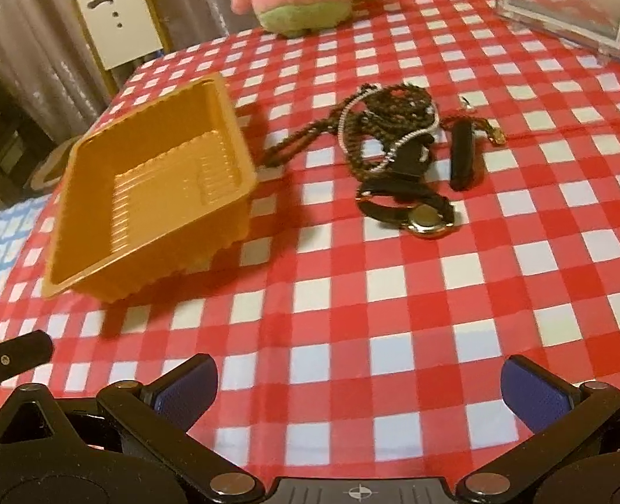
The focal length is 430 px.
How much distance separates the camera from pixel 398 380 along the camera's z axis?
0.26 m

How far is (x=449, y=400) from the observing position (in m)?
0.24

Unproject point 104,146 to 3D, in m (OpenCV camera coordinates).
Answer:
(-0.268, -0.134, 0.507)

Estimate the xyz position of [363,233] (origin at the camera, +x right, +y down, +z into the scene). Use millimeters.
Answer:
(43, -15, 347)

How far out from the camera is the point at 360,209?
1.089 ft

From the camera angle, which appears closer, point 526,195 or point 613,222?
point 613,222

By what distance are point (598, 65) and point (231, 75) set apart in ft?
1.71

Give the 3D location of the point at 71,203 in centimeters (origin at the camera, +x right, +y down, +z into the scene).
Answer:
(-26.0, -5.1, 42.1)

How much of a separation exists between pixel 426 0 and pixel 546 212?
515mm

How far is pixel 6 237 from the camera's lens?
1.16 m

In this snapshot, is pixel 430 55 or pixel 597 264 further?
pixel 430 55

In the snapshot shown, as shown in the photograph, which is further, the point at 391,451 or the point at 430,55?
the point at 430,55

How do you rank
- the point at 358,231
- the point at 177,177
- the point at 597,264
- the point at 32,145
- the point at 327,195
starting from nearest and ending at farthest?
the point at 597,264
the point at 358,231
the point at 327,195
the point at 177,177
the point at 32,145

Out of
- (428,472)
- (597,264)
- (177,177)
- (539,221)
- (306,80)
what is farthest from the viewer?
(306,80)

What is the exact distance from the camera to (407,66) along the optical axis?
0.50 m

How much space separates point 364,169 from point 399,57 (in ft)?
0.77

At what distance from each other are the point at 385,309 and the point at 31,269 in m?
0.44

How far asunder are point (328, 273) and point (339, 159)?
0.14m

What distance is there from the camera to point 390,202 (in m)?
0.36

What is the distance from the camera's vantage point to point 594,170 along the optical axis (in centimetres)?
31.1

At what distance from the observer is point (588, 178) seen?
30.7 cm

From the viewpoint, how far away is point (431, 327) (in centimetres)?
27.6

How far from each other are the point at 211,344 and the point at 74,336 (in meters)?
0.16
